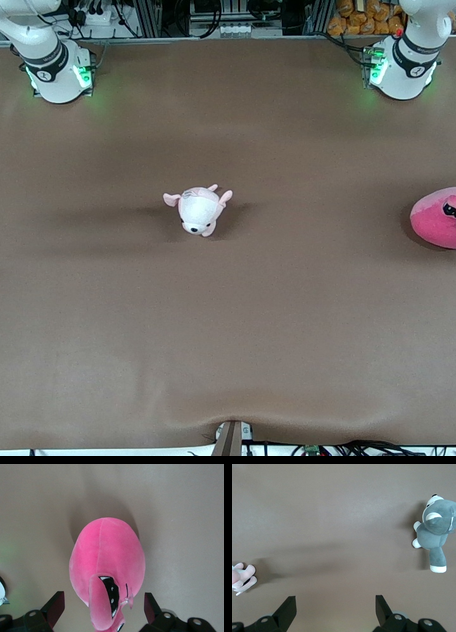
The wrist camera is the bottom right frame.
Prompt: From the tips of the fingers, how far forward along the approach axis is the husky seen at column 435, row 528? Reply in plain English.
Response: Looking down the gripper's axis, the fingertips are behind the husky seen at column 435, row 528 by 29.0 centimeters.

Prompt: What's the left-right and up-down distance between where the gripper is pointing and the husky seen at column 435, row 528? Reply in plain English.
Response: To aim the arm at the husky seen at column 435, row 528, jog it 31.2 centimeters right and 9.1 centimeters up.

